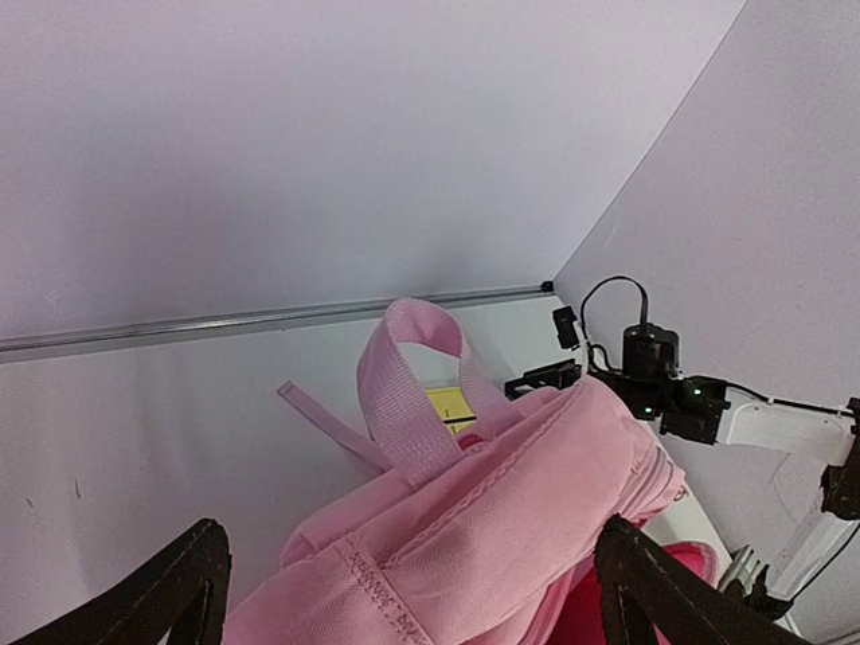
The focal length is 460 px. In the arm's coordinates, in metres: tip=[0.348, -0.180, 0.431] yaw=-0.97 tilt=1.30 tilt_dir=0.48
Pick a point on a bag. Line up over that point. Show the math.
Bag: at (464, 544)
Spot straight below the gripper: (365, 583)
Offset right in the picture ≈ 0.025 m
Offset up in the picture ≈ 0.012 m
Picture right, in the arm's axes = (cos(yaw), sin(yaw)) = (cos(-0.97), sin(-0.97)) = (0.565, -0.825)
Picture up, in the arm's axes = (-sin(yaw), cos(yaw)) = (0.825, 0.565)
Move = offset right × picture right + offset up × picture up = 0.025 × (0.565, -0.825) + 0.012 × (0.825, 0.565) = (0.024, -0.014) m
New position = tip + move = (0.348, -0.180) + (0.024, -0.014) = (0.372, -0.194) m
Distance to move = √(0.024² + (-0.014)²) = 0.028 m
Lined up already (within 0.02 m)? 0.028 ≥ 0.02, so no
